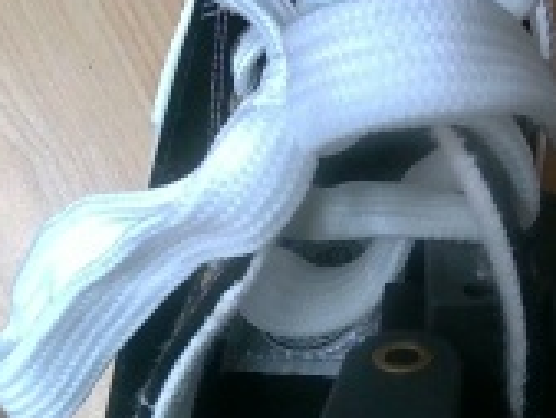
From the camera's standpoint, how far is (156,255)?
0.093m

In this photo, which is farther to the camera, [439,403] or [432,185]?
[432,185]

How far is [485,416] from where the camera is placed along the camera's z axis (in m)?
0.081

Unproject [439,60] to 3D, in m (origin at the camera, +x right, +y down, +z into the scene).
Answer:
(0.017, -0.016, 0.076)

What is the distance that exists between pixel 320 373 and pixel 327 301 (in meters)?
0.015

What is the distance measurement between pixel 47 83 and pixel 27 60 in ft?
0.039

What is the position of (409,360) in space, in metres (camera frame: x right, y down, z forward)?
(0.014, 0.016, 0.075)

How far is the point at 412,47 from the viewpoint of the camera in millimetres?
76

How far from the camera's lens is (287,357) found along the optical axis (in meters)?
0.122

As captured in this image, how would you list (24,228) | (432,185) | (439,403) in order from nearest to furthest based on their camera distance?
(439,403)
(432,185)
(24,228)

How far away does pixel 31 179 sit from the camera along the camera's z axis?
0.260 meters

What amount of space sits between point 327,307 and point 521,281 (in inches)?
1.55

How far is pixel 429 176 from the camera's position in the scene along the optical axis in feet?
0.331

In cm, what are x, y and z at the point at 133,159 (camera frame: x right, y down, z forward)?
(-4.7, -1.7, 25.7)

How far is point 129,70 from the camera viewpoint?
0.266 meters

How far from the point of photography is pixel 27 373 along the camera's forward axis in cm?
10.0

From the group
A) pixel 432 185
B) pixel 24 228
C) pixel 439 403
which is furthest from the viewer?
pixel 24 228

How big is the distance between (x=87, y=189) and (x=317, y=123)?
7.42 inches

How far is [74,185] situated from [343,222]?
0.177 metres

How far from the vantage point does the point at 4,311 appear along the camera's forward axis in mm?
248

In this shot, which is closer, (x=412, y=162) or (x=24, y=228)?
(x=412, y=162)
